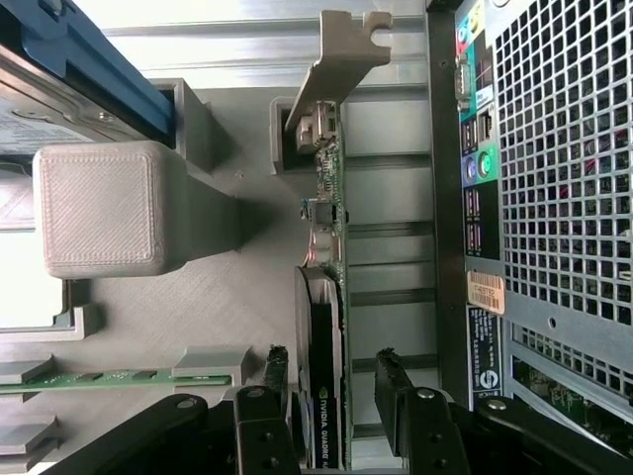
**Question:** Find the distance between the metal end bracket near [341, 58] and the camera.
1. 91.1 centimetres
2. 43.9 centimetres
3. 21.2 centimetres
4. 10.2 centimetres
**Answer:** 4

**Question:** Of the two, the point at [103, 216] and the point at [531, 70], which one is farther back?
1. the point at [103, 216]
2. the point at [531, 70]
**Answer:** 2

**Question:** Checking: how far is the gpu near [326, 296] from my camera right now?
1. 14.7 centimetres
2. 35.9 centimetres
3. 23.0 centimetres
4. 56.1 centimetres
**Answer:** 1

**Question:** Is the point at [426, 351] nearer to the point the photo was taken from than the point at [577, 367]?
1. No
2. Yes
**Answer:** 1

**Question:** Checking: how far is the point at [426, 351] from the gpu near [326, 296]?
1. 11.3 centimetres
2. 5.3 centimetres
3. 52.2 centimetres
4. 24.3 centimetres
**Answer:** 1

